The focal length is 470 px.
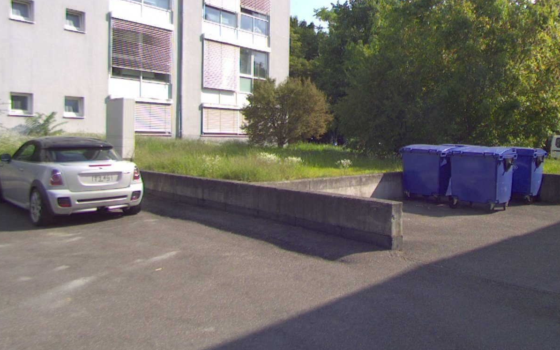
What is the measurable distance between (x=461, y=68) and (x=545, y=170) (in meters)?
5.08

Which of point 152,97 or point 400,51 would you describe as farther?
point 152,97

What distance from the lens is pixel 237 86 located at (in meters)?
23.5

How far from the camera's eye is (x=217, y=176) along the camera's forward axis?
8.99 metres

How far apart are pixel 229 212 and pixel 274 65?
18140 millimetres

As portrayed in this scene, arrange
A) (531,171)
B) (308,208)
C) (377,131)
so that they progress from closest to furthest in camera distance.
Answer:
(308,208), (531,171), (377,131)

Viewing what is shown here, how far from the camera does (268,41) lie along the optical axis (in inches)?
984

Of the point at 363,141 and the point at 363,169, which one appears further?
the point at 363,141

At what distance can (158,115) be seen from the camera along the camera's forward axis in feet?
67.1

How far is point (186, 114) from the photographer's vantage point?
21.5 metres

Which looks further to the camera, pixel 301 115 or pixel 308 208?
pixel 301 115

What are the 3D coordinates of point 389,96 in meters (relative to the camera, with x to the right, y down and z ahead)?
(3.77, -2.61, 15.60)

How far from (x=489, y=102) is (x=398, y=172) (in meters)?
4.63

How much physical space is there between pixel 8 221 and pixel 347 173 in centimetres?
643

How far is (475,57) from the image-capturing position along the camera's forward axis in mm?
13036

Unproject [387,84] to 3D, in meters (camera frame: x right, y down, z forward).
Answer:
(3.61, -2.93, 15.24)

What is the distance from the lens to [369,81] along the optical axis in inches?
629

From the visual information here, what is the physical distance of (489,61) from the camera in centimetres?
1391

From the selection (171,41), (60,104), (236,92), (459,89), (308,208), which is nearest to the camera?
(308,208)

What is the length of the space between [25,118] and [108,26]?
4.56m

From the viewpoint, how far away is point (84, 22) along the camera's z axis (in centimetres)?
1810

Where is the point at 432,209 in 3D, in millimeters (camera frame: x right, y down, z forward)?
(3161, 703, 9403)

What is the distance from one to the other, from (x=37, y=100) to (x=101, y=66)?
8.65ft
